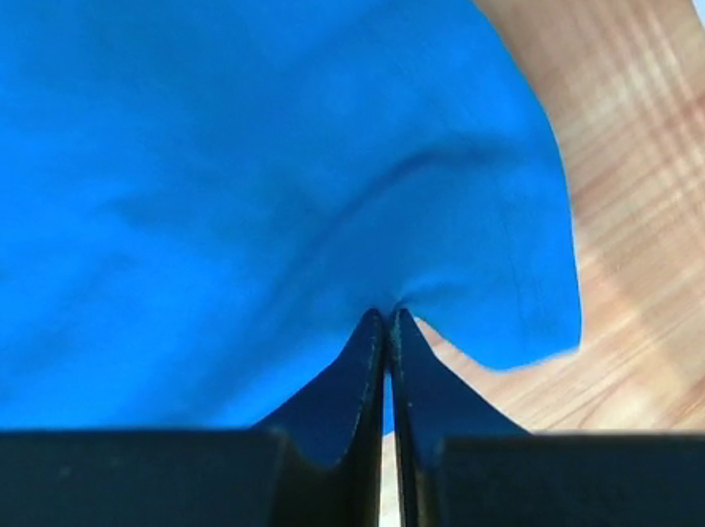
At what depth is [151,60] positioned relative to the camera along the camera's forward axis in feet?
0.48

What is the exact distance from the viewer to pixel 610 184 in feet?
0.57

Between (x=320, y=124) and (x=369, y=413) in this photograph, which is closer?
(x=369, y=413)

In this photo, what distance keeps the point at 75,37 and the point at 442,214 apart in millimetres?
98

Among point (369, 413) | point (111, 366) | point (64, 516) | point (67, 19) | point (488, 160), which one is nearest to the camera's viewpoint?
point (64, 516)

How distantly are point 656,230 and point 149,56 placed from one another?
0.15m

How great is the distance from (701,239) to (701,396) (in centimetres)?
6.5

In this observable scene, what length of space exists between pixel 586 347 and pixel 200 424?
126 millimetres

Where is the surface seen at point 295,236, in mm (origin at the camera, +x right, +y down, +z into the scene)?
(-15, -7, 168)

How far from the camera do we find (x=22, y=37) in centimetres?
14.0

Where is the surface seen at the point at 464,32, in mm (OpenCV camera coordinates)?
(27, -56, 146)

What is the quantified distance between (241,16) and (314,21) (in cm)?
1.7

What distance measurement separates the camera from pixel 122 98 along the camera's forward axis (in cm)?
14.8

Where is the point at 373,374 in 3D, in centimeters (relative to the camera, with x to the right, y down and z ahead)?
(0.4, 1.9, 10.6)

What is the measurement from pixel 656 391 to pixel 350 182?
0.450ft

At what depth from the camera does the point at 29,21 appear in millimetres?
138

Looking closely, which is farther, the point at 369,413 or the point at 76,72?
the point at 76,72

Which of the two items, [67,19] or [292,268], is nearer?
[67,19]

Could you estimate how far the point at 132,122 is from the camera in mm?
151

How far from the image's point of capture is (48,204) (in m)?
0.16

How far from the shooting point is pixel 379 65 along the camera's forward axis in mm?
149

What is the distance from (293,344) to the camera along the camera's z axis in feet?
0.59

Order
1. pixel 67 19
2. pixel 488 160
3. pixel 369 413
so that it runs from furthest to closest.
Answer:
pixel 488 160 > pixel 67 19 > pixel 369 413
